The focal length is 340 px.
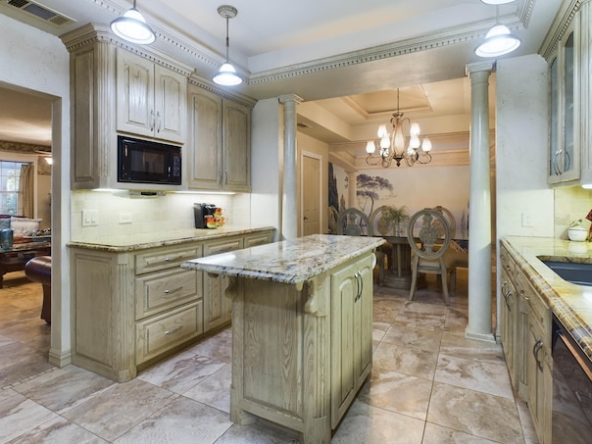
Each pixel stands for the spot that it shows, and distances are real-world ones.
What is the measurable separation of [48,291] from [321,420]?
2936mm

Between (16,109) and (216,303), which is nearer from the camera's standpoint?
(216,303)

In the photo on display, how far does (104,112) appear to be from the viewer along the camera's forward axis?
2390 millimetres

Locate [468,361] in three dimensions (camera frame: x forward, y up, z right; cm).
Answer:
(258, -105, 131)

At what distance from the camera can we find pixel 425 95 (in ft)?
16.3

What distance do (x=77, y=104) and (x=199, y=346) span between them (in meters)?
2.11

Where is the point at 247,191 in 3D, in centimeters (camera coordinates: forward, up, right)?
(403, 36, -58)

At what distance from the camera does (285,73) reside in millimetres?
3270

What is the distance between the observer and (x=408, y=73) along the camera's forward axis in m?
3.16

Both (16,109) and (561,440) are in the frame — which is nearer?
(561,440)

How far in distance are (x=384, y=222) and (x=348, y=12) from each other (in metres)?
3.12

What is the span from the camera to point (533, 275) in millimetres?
1459

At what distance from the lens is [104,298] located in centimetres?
232

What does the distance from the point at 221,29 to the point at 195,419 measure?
2.93 meters

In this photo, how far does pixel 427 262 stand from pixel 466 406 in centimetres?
234

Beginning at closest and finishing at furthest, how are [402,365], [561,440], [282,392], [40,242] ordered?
[561,440]
[282,392]
[402,365]
[40,242]

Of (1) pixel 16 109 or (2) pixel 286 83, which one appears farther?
(1) pixel 16 109

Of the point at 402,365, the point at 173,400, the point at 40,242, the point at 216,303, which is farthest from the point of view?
the point at 40,242

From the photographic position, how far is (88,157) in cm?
241

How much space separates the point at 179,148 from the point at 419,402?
2.69m

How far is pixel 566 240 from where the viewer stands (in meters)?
2.59

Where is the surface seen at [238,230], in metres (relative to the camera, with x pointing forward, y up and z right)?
(3.35, -0.09, -0.57)

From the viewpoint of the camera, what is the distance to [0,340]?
2950 mm
